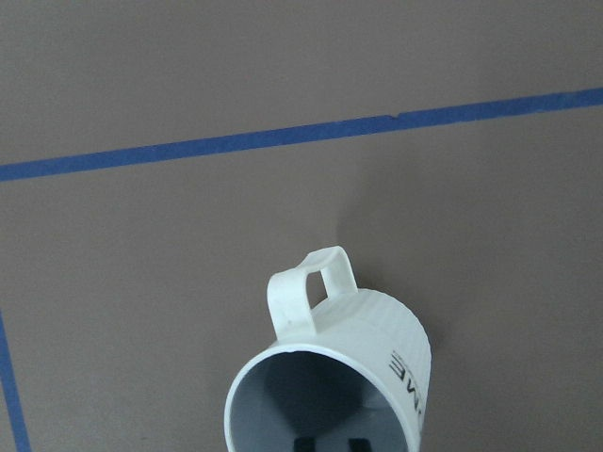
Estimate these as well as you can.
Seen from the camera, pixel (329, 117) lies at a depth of 25.9 centimetres.
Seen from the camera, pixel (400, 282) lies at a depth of 26.8 centimetres.
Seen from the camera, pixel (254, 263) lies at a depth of 27.1 centimetres.
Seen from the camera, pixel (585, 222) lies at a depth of 26.0 centimetres.
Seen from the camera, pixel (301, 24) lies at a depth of 25.4 centimetres.
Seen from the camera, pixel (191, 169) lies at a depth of 26.5 centimetres.
